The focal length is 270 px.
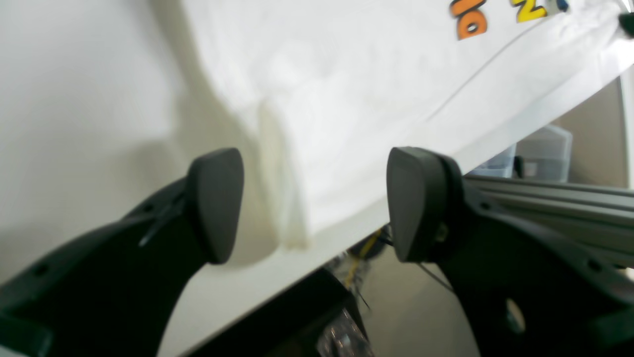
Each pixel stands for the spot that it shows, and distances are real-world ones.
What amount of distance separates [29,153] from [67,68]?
0.051 metres

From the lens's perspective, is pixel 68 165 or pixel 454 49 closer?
pixel 68 165

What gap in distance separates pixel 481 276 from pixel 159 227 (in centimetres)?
8.5

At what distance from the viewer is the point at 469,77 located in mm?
280

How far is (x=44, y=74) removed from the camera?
0.141 metres

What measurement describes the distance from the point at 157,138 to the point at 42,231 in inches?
3.19

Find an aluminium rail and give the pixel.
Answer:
(545, 199)

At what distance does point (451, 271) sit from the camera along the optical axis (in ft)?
0.268

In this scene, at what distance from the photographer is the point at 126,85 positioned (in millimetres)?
157

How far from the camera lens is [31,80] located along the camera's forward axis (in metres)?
0.140

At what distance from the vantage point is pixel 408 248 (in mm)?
85

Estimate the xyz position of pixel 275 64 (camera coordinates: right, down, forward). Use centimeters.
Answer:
(-3.4, -8.3, 19.2)

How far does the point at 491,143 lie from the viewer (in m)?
0.304

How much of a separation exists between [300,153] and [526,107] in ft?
0.976

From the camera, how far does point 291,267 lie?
21.7cm

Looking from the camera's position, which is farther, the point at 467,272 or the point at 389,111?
the point at 389,111

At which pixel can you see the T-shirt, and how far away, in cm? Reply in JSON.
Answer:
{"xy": [347, 99], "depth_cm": 22.2}

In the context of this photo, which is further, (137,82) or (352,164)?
(352,164)

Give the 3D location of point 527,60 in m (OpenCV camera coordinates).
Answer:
(0.242, -0.142, 0.314)
